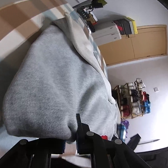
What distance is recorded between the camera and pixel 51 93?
0.078 meters

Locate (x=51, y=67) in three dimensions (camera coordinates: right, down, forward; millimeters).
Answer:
(-44, -24, 121)

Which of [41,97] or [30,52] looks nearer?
[41,97]

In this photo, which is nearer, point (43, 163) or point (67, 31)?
point (43, 163)

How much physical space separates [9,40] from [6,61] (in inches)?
1.50

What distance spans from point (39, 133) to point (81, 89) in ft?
0.375

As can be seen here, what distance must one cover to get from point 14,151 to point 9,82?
3.43 inches

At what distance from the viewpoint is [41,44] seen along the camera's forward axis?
118 millimetres

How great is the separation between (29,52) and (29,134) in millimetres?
93

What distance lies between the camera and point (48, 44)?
0.132 m

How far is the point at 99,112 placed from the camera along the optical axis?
186 millimetres

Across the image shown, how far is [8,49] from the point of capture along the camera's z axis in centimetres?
9.3

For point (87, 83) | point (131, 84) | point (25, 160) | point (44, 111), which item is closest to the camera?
point (25, 160)

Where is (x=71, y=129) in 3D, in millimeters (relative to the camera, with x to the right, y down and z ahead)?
(-11, 40, 74)

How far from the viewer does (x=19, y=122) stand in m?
0.053

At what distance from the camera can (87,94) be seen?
16.8cm

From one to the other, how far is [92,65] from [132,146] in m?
0.366

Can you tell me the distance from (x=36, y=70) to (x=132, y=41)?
91.39 inches

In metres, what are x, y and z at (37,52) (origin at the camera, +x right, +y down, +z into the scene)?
(-0.058, -0.042, 0.102)

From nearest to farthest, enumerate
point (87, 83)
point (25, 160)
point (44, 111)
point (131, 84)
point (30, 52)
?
point (25, 160) < point (44, 111) < point (30, 52) < point (87, 83) < point (131, 84)

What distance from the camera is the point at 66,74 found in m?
0.136

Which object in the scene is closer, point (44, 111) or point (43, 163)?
point (43, 163)

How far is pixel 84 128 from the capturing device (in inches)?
3.24
